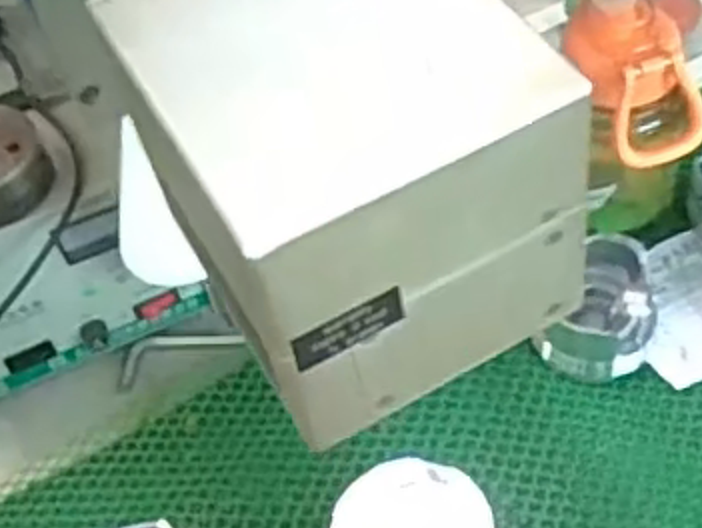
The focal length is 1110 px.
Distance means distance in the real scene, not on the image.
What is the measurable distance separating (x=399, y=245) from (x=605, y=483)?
0.394 metres

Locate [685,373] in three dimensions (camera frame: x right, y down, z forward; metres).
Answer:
(0.204, 0.066, 0.667)

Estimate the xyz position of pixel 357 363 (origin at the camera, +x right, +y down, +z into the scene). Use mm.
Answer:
(2, 27, 301)

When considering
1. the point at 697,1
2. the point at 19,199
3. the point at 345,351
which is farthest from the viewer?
the point at 697,1

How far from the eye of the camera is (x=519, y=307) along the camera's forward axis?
1.068ft

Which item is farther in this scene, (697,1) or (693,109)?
(697,1)

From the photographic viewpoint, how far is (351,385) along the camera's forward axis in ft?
1.005

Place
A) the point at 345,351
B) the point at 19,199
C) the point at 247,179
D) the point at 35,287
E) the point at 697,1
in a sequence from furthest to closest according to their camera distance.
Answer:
the point at 697,1
the point at 35,287
the point at 19,199
the point at 345,351
the point at 247,179

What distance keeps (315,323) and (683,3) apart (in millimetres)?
631

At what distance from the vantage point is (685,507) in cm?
61.3

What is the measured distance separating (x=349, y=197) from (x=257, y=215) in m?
0.022

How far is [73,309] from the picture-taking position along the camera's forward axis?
72.1 cm

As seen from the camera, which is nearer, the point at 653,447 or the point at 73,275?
the point at 653,447

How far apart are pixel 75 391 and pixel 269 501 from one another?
0.575ft

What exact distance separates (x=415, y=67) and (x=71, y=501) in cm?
48.2

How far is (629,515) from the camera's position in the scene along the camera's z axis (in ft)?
2.005

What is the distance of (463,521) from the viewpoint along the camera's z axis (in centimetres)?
55.0

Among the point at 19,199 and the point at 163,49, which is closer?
the point at 163,49

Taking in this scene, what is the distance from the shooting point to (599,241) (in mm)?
689

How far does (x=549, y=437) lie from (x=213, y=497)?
0.201 m

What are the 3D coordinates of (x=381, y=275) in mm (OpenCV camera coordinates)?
(8, 3, 284)

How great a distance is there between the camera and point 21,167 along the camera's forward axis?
2.071 ft

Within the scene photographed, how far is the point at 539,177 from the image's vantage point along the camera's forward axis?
288 millimetres
